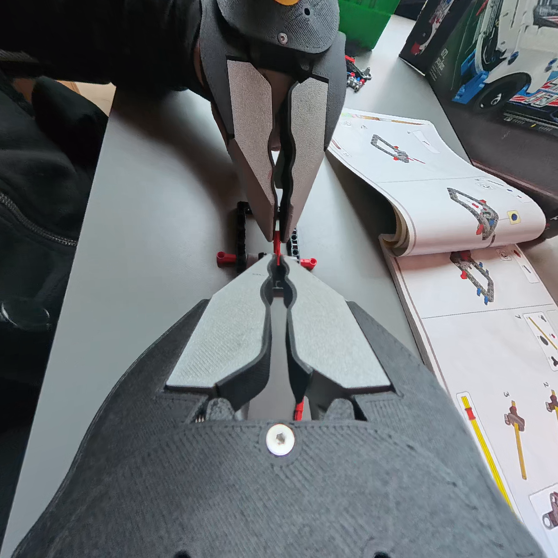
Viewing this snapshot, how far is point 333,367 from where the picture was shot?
0.227 ft

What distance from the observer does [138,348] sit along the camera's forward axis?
157 millimetres

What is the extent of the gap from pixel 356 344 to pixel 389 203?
0.251 metres

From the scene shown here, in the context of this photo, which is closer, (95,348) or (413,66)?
(95,348)

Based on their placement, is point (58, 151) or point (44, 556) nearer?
point (44, 556)

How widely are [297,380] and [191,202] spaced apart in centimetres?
19.7

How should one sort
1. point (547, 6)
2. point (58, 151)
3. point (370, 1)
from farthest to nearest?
1. point (370, 1)
2. point (547, 6)
3. point (58, 151)

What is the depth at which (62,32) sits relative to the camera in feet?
0.712

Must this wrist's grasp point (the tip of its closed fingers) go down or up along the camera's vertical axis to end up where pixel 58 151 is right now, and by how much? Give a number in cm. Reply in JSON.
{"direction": "up", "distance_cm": 10.2}

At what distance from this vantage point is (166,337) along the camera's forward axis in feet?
0.257

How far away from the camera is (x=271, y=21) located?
0.130 m

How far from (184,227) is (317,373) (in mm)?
180

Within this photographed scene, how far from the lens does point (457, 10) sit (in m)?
0.389

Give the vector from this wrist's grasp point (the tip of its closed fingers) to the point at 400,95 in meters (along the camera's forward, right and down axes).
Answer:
(0.250, 0.209, -0.302)

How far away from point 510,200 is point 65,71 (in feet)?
1.665

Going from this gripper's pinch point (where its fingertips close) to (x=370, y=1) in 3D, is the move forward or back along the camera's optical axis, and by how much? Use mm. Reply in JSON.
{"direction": "forward", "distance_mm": 238}

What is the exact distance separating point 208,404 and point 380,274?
20.9 centimetres

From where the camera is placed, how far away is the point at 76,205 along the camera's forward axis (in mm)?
218

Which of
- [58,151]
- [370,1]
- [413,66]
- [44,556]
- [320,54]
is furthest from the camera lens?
[413,66]

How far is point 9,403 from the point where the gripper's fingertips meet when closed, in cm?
23.9

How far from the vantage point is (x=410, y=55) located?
1.510 feet

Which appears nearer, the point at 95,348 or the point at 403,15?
the point at 95,348

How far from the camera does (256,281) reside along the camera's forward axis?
10.8 centimetres

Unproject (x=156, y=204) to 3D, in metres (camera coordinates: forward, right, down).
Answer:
(0.208, -0.109, -0.066)

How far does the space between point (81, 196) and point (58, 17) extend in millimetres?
155

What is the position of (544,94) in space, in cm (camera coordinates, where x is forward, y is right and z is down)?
(28.1, 31.9, -22.2)

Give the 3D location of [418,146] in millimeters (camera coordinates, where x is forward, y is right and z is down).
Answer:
(337, 201, -191)
